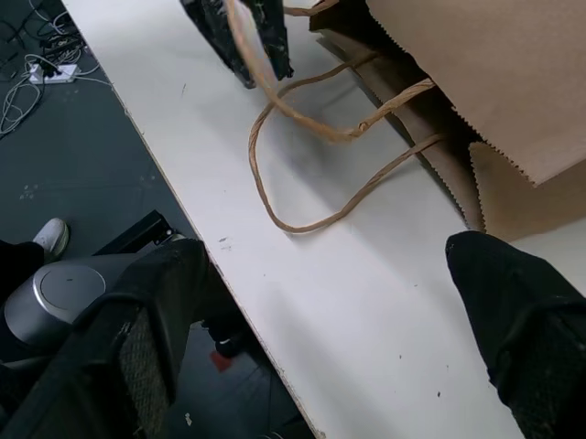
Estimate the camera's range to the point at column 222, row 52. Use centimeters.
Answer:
13.4
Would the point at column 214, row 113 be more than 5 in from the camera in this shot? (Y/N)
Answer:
Y
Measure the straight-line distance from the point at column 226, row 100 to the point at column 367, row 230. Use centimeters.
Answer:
14.0
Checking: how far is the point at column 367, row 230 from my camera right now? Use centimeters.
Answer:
18.7
